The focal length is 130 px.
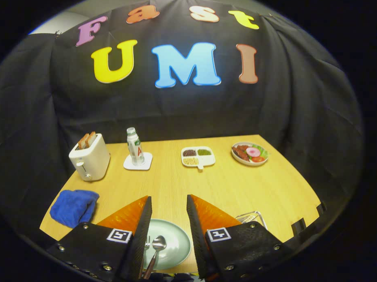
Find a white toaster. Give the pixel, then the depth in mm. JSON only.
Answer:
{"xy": [88, 157], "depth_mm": 391}

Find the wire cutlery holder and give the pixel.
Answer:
[251,218]

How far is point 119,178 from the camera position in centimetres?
48.4

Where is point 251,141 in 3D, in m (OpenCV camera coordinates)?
(0.439, 0.000, 0.855)

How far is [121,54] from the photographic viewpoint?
0.535 m

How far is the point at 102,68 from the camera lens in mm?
547

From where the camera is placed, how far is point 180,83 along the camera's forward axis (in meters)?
0.682

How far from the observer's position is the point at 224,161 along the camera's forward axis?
643mm

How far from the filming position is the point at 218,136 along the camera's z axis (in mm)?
881

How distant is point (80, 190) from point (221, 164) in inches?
24.89

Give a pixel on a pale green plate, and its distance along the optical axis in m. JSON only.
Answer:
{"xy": [173, 241], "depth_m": 0.248}

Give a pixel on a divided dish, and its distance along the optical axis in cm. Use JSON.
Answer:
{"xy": [197, 157], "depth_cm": 64.7}

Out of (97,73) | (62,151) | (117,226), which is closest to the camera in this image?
(117,226)

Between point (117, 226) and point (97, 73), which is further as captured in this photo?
point (97, 73)

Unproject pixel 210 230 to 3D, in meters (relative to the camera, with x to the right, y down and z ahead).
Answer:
(0.017, 0.066, 0.067)

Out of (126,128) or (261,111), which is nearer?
(126,128)

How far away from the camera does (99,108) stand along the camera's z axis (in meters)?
0.654

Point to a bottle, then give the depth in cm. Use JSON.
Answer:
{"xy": [135, 147], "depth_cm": 51.5}

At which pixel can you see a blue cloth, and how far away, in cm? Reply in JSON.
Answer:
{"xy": [74, 207], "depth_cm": 24.4}

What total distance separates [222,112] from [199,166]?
17.20 inches

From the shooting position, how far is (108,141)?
75.8 cm

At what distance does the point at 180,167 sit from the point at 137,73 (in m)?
0.622

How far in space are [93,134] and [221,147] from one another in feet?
2.233
